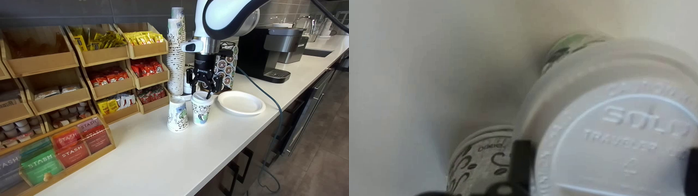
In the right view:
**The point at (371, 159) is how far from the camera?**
~12.0 inches

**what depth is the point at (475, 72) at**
~10.9 inches

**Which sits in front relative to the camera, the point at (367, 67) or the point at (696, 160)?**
The point at (696, 160)

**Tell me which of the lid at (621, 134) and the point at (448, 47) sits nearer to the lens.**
The lid at (621, 134)

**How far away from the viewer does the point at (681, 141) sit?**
~6.0 inches

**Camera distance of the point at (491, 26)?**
~10.5 inches

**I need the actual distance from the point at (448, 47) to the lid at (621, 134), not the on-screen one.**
~6.1 inches

